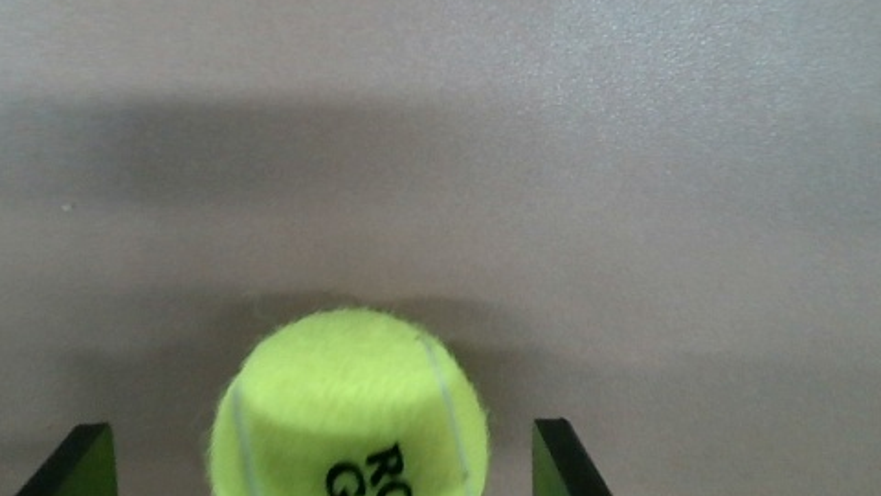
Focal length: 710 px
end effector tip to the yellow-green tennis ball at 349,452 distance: 21 mm
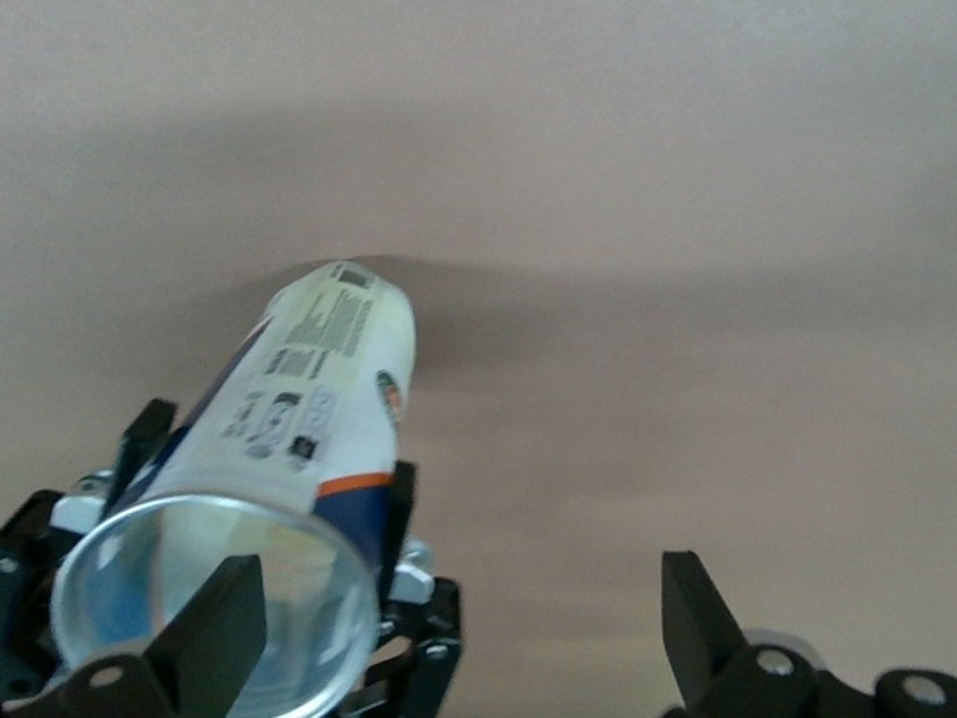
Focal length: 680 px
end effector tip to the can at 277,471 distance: 51 mm
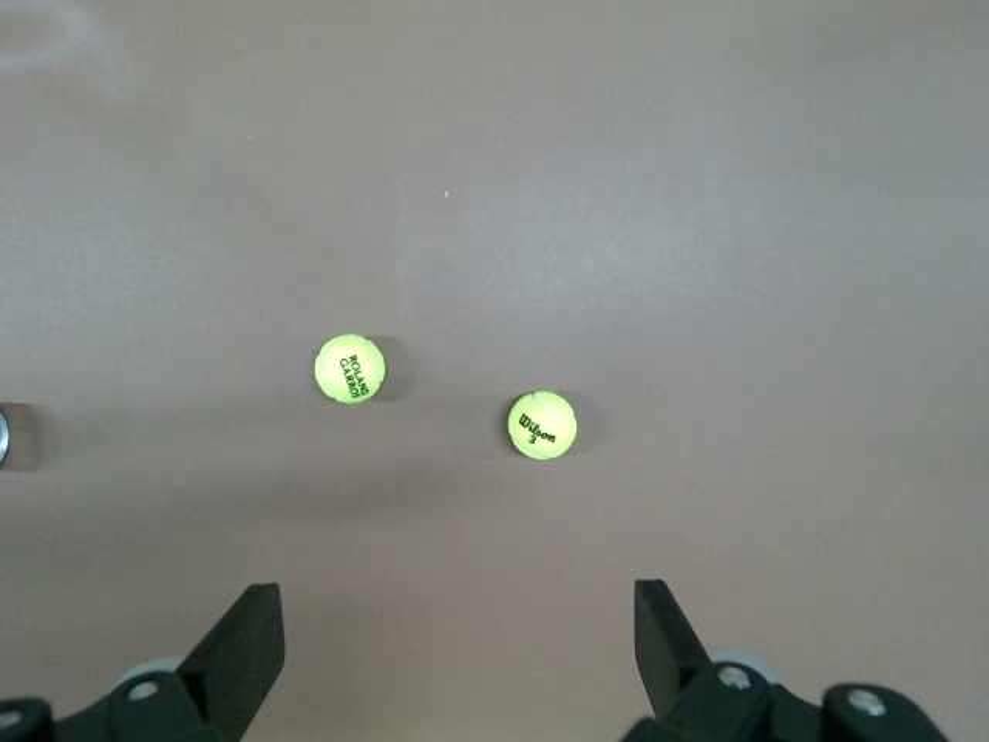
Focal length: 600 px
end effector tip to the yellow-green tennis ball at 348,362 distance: 432 mm
